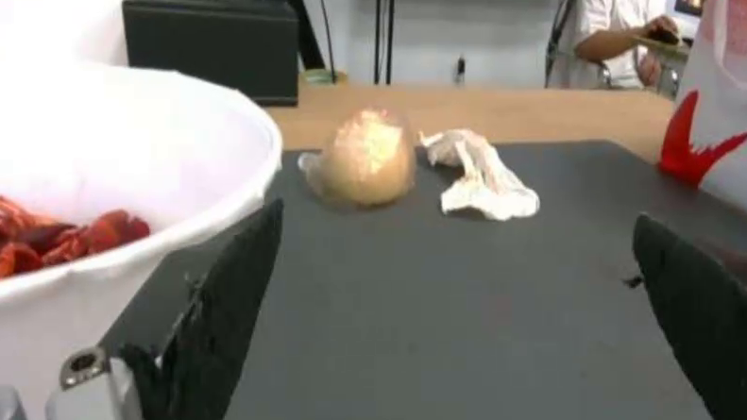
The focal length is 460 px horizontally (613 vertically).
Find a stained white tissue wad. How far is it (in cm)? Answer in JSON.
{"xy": [488, 188], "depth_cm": 44.6}
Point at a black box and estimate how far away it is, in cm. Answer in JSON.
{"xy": [233, 42], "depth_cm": 57.5}
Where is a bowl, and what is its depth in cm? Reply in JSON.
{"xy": [79, 141], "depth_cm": 29.1}
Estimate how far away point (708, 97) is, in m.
0.493
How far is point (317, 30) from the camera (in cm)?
288.0
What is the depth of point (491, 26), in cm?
331.6
